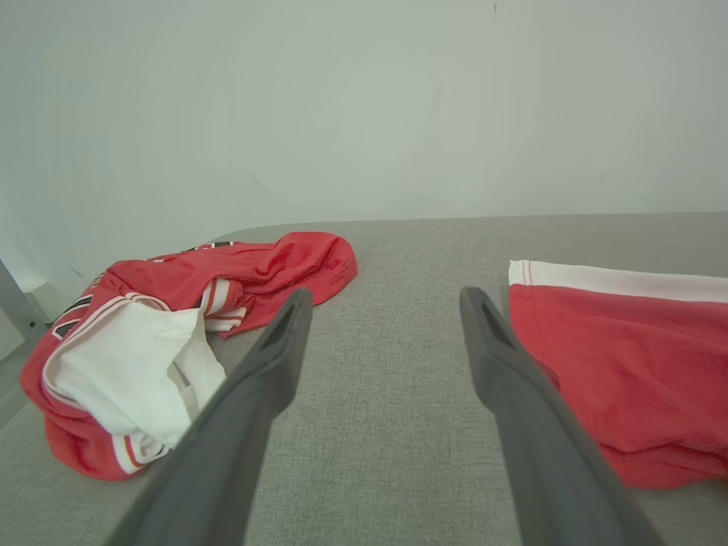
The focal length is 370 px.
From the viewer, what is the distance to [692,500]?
158 mm

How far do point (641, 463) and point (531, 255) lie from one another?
22.0 centimetres

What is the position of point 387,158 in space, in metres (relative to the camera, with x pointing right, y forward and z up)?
(0.040, 0.616, 0.192)

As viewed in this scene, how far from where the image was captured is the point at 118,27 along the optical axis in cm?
58.4

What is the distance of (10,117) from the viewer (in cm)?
67.5

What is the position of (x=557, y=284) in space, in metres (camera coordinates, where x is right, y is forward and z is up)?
(0.146, 0.265, -0.009)

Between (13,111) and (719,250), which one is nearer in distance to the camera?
(719,250)

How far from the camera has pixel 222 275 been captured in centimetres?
29.3

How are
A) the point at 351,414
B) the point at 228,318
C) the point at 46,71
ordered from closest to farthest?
the point at 351,414
the point at 228,318
the point at 46,71

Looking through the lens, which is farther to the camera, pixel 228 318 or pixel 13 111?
pixel 13 111

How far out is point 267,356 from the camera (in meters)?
0.080

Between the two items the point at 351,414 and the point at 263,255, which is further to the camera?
the point at 263,255

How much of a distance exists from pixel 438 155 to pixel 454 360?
0.443 m

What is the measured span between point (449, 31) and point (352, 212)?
0.313m

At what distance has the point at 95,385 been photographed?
0.212 m

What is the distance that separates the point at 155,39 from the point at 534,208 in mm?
671

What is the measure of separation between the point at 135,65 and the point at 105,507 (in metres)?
0.662

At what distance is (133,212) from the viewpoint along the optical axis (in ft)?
2.398

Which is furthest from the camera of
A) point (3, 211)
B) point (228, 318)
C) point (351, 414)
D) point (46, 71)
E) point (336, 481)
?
point (3, 211)

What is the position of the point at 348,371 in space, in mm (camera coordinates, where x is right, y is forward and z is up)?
(-10, 250, -69)

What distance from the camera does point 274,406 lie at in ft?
0.267

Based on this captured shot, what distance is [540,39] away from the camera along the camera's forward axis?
510 mm

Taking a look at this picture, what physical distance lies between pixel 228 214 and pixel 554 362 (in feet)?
2.085
